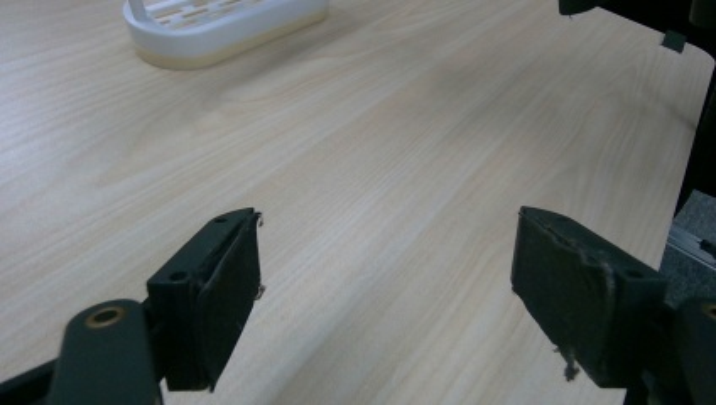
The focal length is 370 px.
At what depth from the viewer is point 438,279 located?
6.87 inches

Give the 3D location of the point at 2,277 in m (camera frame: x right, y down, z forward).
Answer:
(-0.139, 0.029, 0.143)

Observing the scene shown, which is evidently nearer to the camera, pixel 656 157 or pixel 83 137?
pixel 83 137

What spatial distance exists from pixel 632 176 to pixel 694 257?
3.641ft

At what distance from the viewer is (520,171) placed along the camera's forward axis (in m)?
0.233

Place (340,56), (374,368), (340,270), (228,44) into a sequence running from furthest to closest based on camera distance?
(340,56) → (228,44) → (340,270) → (374,368)

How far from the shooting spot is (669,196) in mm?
240

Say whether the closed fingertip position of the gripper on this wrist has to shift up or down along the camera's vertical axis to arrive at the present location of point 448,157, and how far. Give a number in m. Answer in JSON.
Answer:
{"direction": "up", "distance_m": 0.036}

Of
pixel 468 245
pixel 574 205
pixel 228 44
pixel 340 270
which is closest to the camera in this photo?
pixel 340 270

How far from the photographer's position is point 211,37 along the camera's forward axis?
0.237 m

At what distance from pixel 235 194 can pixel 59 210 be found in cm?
7.6

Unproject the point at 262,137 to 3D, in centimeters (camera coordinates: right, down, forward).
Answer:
(-5.6, -3.8, 21.5)

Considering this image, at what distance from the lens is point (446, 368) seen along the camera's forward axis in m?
0.149

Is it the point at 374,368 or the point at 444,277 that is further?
the point at 444,277

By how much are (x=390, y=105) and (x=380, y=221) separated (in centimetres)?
10.1

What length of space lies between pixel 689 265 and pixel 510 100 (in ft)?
3.706

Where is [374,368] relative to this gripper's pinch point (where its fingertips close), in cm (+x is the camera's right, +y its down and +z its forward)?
(-0.3, 5.8, 3.1)

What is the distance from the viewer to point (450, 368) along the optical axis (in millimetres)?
149

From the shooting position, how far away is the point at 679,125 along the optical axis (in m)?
0.297

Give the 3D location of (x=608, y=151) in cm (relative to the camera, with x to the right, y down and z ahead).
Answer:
(18.0, -3.7, 26.2)

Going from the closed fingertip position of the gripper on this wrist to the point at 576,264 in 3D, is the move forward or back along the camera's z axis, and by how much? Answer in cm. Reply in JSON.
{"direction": "back", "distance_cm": 4.1}

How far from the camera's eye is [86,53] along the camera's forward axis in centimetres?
23.8

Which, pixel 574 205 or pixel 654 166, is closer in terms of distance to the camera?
pixel 574 205

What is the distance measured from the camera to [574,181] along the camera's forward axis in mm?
235

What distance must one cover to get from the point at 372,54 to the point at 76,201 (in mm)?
222

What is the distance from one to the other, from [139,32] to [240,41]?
0.203ft

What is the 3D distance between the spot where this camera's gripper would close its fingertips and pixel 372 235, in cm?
7.1
